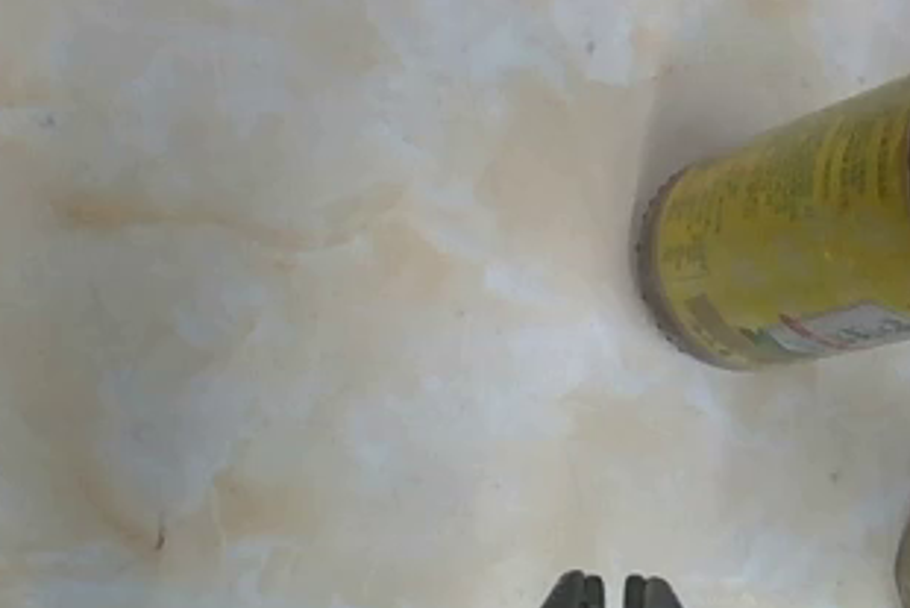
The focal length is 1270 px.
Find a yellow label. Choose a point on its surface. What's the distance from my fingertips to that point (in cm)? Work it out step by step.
Where the fingertips would meet: pixel (610, 606), depth ≈ 14.9 cm
Yellow label: pixel (794, 262), depth ≈ 19.7 cm
Forward = object depth - fingertip depth = 19.7 - 14.9 = 4.8 cm
Right of the fingertips ≈ 2.8 cm
Down from the fingertips ≈ -4.7 cm
Straight-line distance = sqrt(forward^2 + right^2 + down^2) = sqrt(4.8^2 + 2.8^2 + (-4.7)^2) = 7.3 cm
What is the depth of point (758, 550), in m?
0.269
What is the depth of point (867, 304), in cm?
18.8
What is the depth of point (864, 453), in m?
0.276
